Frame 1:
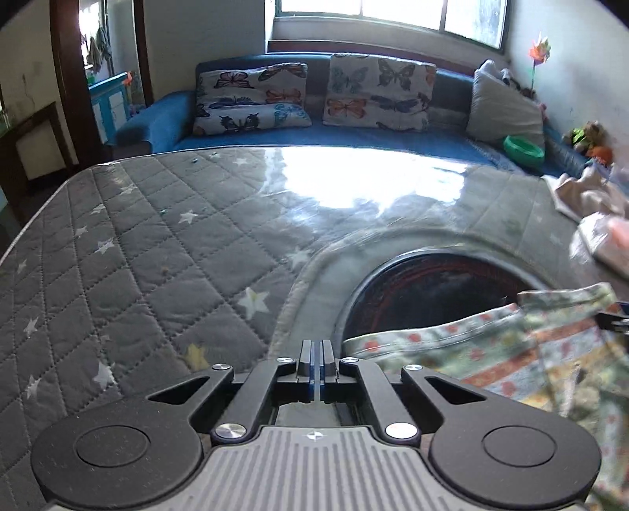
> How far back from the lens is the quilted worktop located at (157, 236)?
In camera coordinates, the quilted worktop located at (157, 236) has a depth of 26.5cm.
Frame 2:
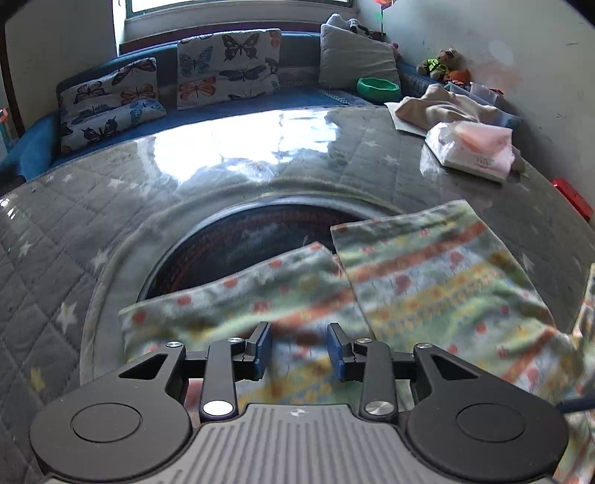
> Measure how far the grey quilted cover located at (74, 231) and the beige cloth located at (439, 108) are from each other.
As the crow flies, the grey quilted cover located at (74, 231) to the beige cloth located at (439, 108) is 56.4cm.
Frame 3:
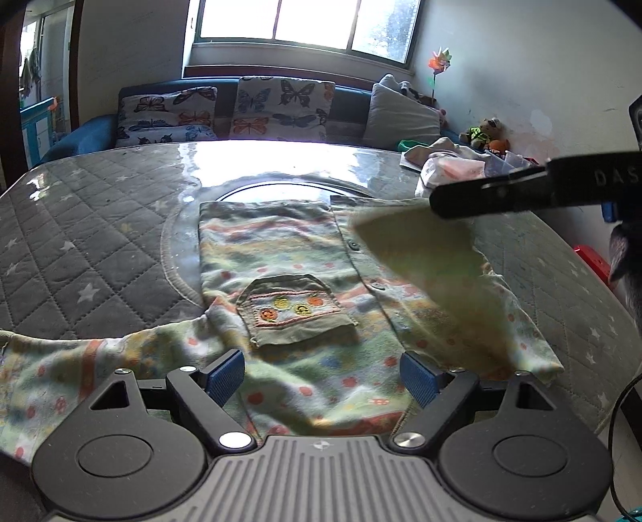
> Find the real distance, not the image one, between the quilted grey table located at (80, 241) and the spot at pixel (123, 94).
The quilted grey table located at (80, 241) and the spot at pixel (123, 94) sit about 177.5cm from each other.
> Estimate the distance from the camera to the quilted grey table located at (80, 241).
The quilted grey table located at (80, 241) lies at roughly 25.5cm from the camera.
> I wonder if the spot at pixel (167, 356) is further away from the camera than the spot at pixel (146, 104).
No
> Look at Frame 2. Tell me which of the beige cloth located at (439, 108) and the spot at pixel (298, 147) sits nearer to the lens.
Of the spot at pixel (298, 147) and the beige cloth located at (439, 108), the one nearer the lens is the spot at pixel (298, 147).
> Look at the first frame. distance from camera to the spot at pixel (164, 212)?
Along the camera's viewing axis, the spot at pixel (164, 212) is 29.1cm out.
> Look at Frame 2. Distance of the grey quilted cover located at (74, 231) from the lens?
The grey quilted cover located at (74, 231) lies at roughly 21.2cm from the camera.
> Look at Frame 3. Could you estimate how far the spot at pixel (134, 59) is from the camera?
Looking through the camera, the spot at pixel (134, 59) is about 119.3cm away.
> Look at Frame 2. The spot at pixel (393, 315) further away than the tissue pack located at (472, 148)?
No
